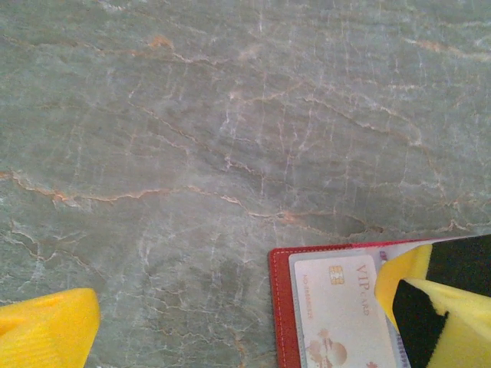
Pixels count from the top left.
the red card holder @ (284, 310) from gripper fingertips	11.0 cm
